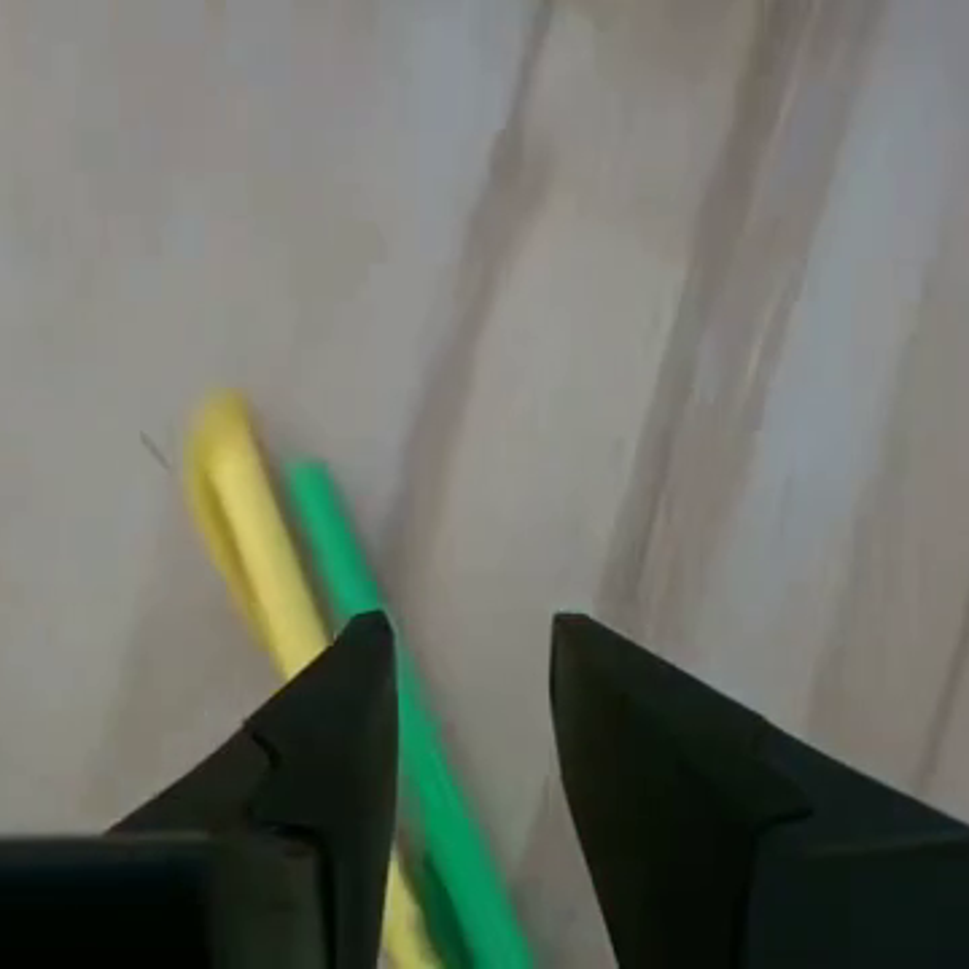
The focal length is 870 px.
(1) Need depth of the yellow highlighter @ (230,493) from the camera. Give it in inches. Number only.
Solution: 7.0
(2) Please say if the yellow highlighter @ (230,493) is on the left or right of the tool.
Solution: left
